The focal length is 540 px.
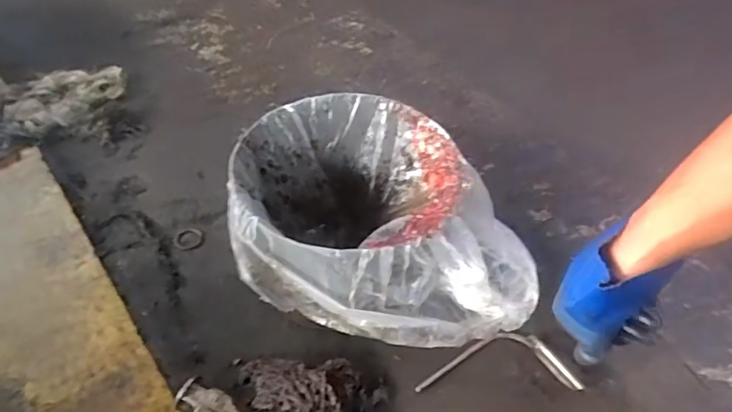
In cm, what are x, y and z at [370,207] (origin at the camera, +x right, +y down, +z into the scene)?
(0.6, 0.3, 82.8)

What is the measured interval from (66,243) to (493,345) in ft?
2.05

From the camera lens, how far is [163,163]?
921mm

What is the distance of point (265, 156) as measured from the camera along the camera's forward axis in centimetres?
71.8

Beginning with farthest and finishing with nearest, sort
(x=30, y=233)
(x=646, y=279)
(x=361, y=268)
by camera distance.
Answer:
(x=30, y=233)
(x=361, y=268)
(x=646, y=279)

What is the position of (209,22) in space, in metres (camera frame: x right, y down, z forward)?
(-0.358, -0.419, 1.225)

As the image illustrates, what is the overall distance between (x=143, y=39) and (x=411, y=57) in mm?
597

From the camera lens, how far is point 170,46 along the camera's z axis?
1155 millimetres

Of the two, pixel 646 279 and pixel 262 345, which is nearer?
pixel 646 279

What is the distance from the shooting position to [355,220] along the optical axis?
829mm

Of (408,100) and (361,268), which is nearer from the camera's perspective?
(361,268)

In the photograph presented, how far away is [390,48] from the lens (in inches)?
46.87

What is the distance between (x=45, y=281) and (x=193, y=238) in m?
0.20

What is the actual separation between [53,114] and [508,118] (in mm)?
825

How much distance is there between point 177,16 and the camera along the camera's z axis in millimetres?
1222

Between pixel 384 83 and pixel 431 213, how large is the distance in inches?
21.17

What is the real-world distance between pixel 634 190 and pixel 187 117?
0.81 m

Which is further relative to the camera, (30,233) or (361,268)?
(30,233)

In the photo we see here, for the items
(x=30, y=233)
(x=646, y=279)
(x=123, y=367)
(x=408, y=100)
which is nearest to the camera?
(x=646, y=279)

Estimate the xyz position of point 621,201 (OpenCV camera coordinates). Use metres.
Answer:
(0.427, -0.008, 0.896)

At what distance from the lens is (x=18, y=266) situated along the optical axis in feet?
2.48

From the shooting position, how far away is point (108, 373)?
2.169 ft

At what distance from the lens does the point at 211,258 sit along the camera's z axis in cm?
78.7
